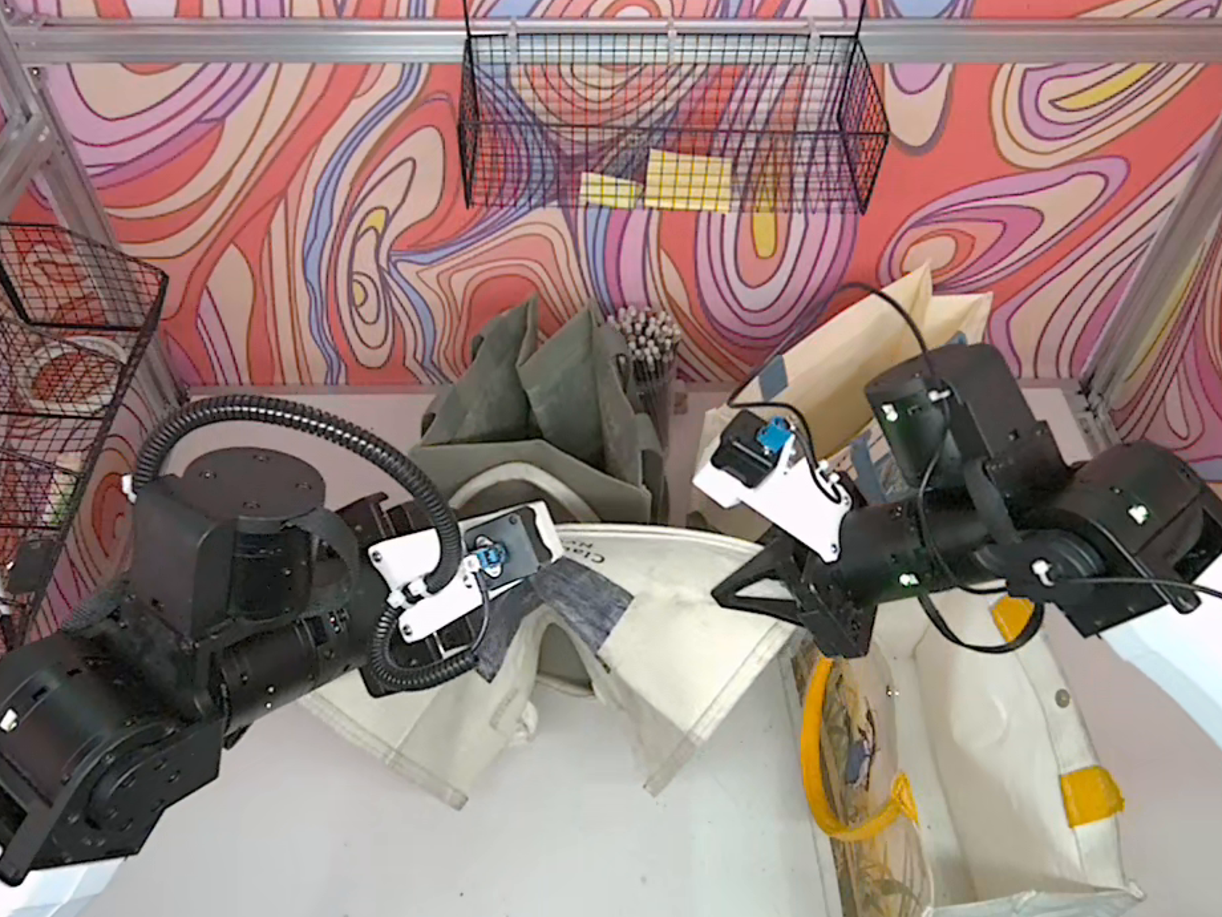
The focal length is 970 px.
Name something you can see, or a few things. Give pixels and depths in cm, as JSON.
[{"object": "aluminium frame crossbar", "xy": [478, 45], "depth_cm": 89.6}, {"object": "yellow sticky notes", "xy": [679, 180], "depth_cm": 93.7}]
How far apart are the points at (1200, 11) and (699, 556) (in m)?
0.76
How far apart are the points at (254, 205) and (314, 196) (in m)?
0.07
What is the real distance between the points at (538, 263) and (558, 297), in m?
0.05
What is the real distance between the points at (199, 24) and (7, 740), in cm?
77.5
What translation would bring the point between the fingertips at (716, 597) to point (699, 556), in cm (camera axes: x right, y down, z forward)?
-1.3, -2.8, -1.5
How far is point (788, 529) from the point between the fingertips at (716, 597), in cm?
10.6
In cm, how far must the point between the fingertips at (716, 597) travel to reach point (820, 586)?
10.8
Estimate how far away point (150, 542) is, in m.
0.38
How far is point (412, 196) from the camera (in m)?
1.07
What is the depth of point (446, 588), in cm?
45.1
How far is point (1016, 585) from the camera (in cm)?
47.3
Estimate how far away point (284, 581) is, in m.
0.41
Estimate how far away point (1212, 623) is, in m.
0.42
